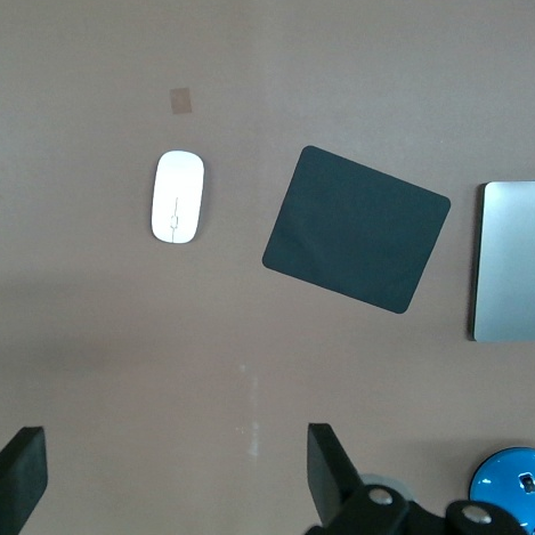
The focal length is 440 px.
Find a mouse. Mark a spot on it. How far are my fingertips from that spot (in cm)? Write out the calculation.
Where the fingertips would meet: at (178, 433), depth ≈ 16.4 cm
Mouse: at (178, 176), depth ≈ 54.8 cm
Ahead = object depth - fingertip depth = 54.8 - 16.4 = 38.4 cm
Right of the fingertips ≈ -2.4 cm
Down from the fingertips ≈ -17.4 cm
Total distance = √(ahead² + right² + down²) = √(38.4² + (-2.4)² + (-17.4)²) = 42.2 cm
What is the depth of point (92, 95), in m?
0.539
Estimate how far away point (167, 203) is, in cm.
55.2
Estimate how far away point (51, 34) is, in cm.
52.7
